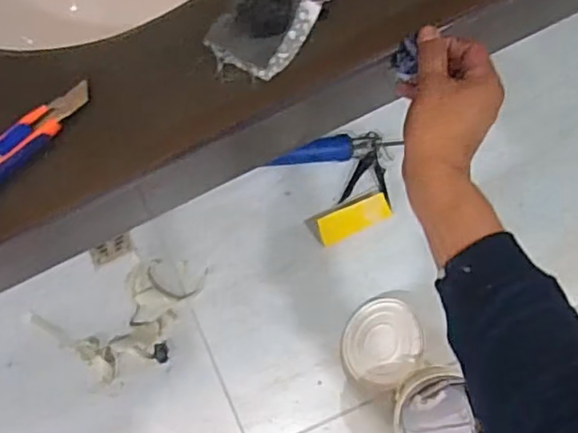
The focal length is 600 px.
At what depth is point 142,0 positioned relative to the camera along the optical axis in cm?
79.5

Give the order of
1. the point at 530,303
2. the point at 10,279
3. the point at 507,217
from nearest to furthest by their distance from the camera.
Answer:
the point at 530,303
the point at 10,279
the point at 507,217

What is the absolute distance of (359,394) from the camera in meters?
1.257

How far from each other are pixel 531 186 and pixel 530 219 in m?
0.070

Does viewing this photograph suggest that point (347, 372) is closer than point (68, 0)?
No

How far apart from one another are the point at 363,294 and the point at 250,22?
84.5 centimetres

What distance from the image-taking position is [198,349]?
4.293ft

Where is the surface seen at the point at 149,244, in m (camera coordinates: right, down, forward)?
(-0.313, 0.063, 1.340)

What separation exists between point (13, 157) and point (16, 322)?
989mm

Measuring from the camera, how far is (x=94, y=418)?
1.331 m

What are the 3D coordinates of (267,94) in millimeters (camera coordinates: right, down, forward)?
(-18, -105, 518)

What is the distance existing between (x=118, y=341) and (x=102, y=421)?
0.181 m

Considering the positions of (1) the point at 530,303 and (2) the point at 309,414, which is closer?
(1) the point at 530,303

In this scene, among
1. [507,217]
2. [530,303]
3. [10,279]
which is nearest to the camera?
[530,303]

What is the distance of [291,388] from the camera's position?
1289 millimetres

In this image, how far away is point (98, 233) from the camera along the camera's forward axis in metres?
0.715

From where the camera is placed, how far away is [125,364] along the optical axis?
1.321 m

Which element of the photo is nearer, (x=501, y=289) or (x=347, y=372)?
(x=501, y=289)

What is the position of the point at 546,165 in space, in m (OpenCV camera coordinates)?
(0.532, -0.106, 1.257)

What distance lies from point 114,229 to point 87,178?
5.20 inches

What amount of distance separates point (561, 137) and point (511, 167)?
0.395ft

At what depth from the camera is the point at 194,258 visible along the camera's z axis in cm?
132.6

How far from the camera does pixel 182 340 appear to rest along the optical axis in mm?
1316
